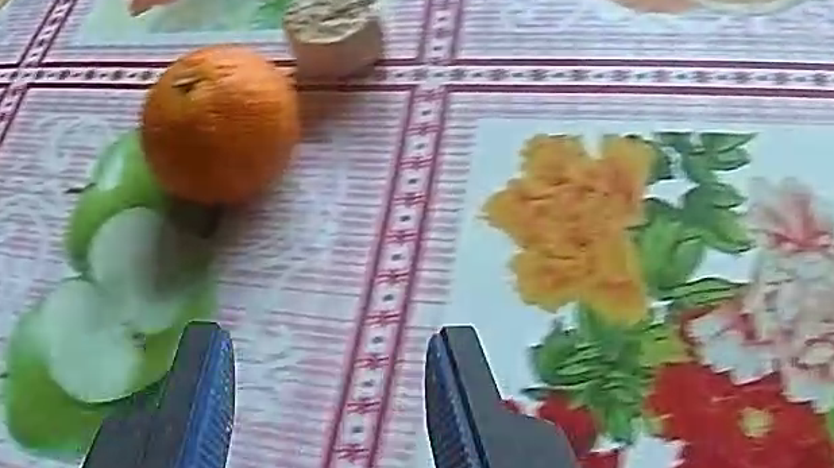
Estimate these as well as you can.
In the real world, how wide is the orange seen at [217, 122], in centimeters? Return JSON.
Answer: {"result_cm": 3.5}
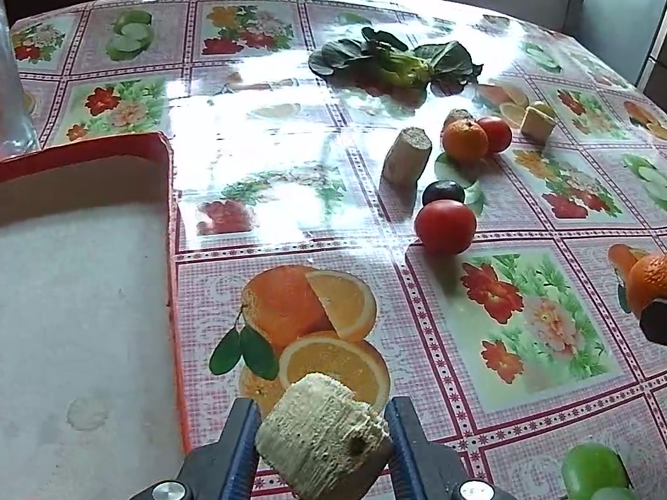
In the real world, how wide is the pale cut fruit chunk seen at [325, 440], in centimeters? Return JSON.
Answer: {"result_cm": 3.1}
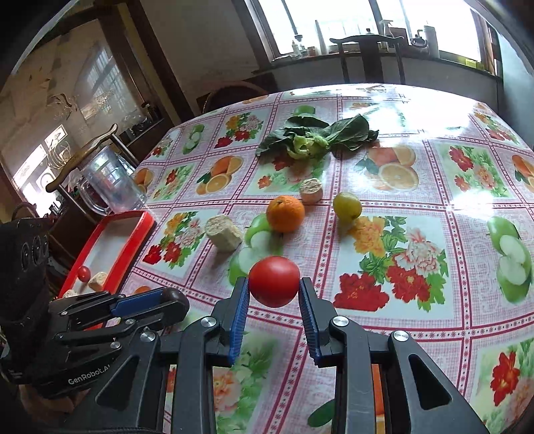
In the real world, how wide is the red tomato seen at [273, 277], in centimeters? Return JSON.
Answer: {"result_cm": 3.0}
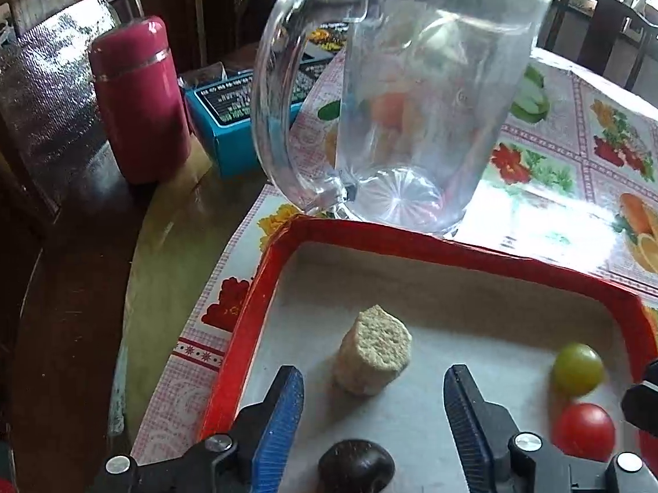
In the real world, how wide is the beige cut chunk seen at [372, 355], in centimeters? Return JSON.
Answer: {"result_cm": 2.4}
